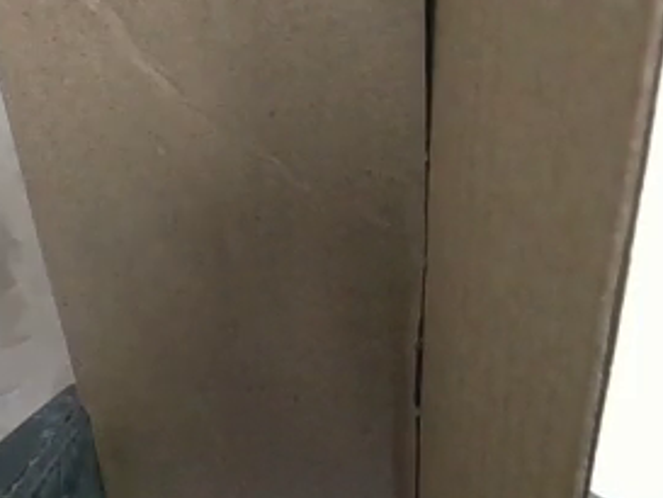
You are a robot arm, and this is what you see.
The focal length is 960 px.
Q1. closer one? the spot at pixel column 418, row 474 / the spot at pixel column 513, row 448
A1. That's the spot at pixel column 513, row 448.

Q2. Camera-to-spot at pixel column 280, row 129 range in meters? Round it.
A2. Depth: 0.10 m.

Q3. what depth is the spot at pixel column 54, row 125 at
Use meters. Round it.
A3. It's roughly 0.10 m from the lens.

Q4. Give me the depth of the spot at pixel column 297, row 57. Use meters. Round it.
A4. Somewhere near 0.10 m.

